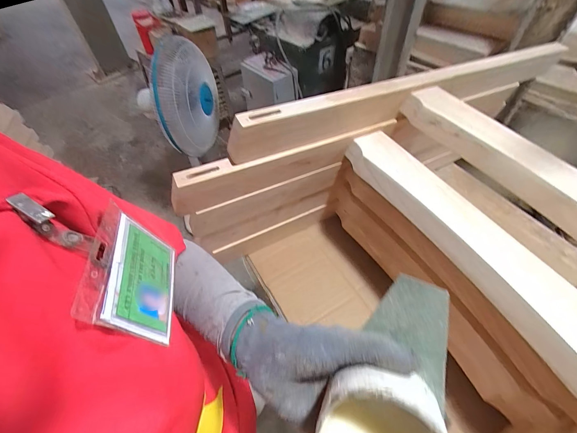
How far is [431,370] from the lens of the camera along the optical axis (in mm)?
197

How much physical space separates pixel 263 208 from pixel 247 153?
12.2 centimetres

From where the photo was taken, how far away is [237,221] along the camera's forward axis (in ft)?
1.631

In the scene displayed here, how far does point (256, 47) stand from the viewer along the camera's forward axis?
1805 mm

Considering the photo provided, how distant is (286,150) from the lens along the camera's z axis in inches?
17.23

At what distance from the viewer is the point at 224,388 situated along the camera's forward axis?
32.7 cm

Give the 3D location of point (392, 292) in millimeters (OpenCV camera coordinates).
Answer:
(78, 57, 208)

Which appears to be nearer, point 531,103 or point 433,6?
point 531,103

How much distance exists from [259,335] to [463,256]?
12.02 inches

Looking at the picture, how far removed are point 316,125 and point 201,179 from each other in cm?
18.9

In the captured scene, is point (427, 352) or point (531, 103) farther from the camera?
point (531, 103)

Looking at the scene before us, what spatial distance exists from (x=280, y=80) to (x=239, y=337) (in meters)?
1.602

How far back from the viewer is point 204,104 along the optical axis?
3.793ft

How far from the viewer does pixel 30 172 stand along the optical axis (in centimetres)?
16.5

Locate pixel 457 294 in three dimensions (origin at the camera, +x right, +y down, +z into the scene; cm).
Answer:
(24.6, 11.4, 40.4)

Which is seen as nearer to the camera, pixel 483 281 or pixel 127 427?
pixel 127 427

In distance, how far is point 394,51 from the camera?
1.074m

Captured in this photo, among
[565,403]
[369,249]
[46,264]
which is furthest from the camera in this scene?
[369,249]

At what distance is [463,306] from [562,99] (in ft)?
2.919

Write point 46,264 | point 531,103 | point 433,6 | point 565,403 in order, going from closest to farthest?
point 46,264 → point 565,403 → point 531,103 → point 433,6

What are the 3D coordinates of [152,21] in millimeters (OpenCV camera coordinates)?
(-873, -1240, 1773)

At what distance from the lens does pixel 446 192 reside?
413 mm

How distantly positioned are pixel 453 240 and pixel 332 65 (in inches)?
61.94
